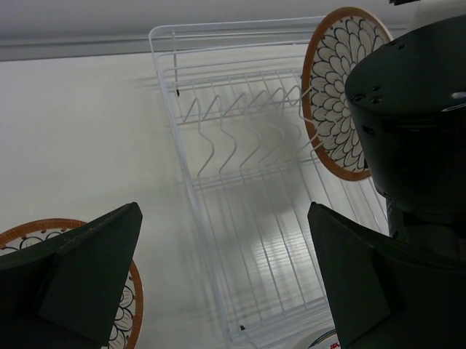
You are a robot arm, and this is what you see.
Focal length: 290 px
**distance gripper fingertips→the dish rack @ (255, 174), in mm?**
About 294 mm

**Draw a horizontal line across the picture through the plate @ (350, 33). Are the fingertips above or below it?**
Below

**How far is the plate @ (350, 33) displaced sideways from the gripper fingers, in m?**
Right: 0.135 m

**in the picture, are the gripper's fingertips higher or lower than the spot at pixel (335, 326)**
Higher

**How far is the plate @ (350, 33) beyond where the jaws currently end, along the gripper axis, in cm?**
About 23.7 cm

